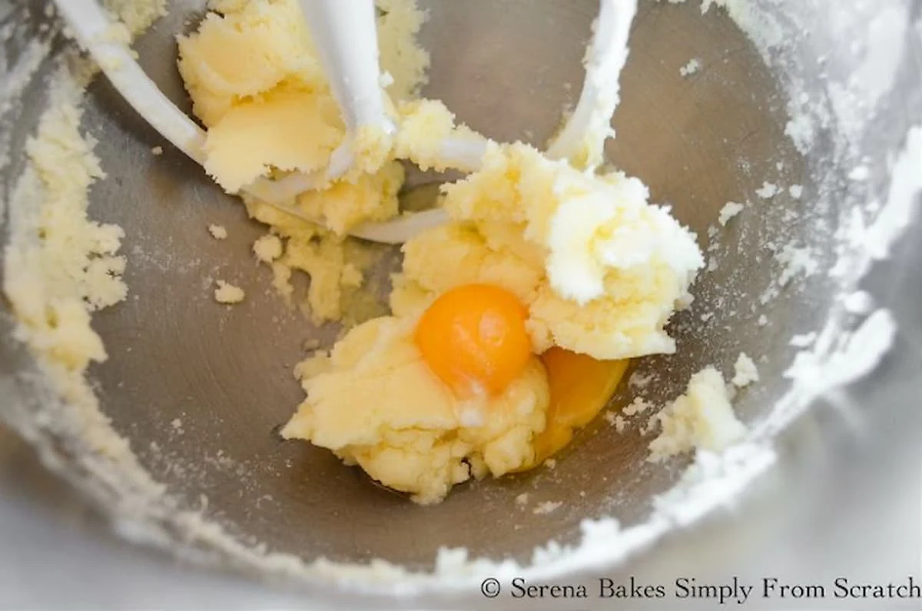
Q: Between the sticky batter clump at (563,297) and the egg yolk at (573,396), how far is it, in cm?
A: 4.7cm
